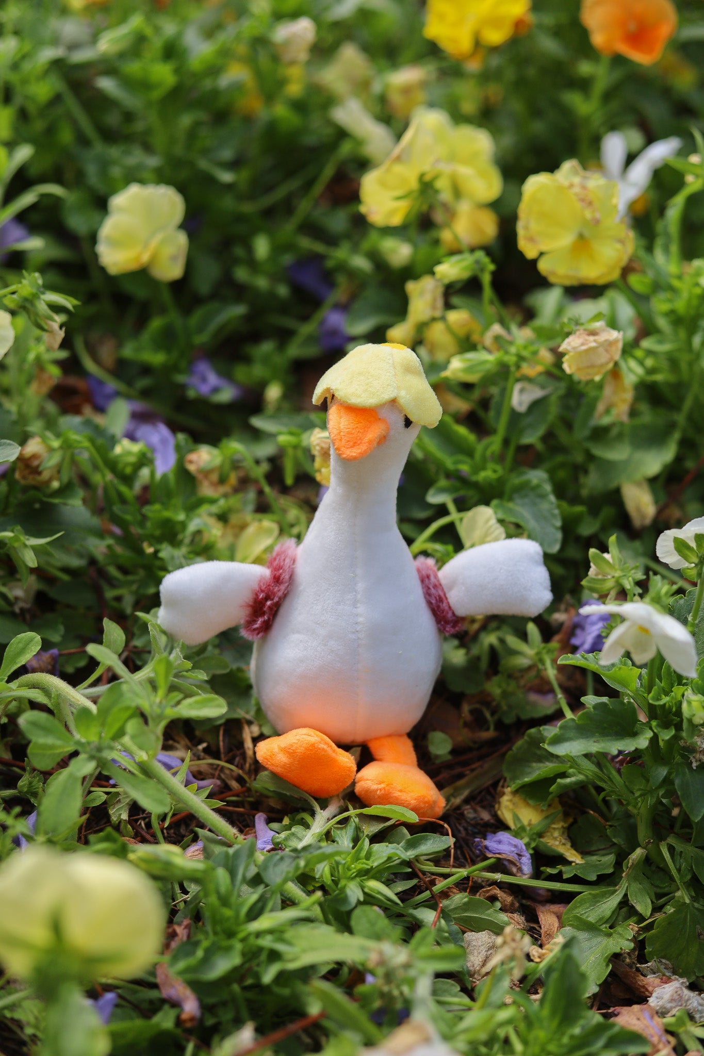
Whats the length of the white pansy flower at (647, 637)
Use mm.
Estimated 40 mm.
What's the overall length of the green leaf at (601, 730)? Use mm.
Around 35 mm, longest side.
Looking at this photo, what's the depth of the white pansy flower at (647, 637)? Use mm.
483 mm.
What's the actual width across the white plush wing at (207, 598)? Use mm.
It's about 27 mm across.
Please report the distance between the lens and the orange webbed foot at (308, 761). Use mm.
I'd estimate 534 mm.
